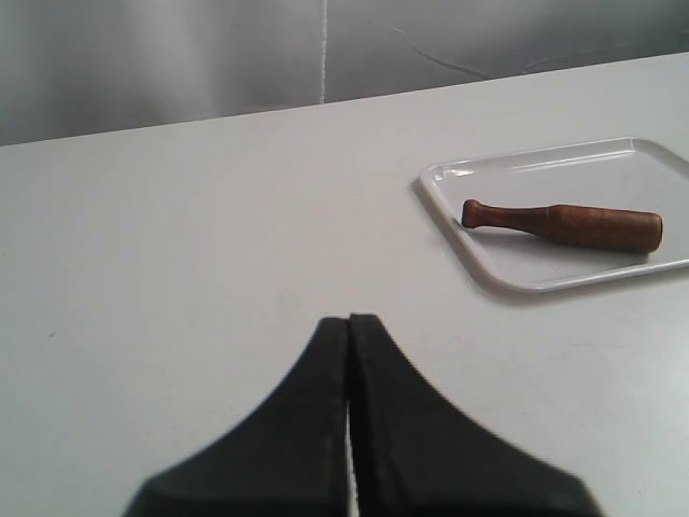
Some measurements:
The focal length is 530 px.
Left or right: where is the tray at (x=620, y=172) relative to the jaws?
Answer: right
Would the tray remain out ahead of the end effector after it moves 30 centimeters forward?
Answer: yes
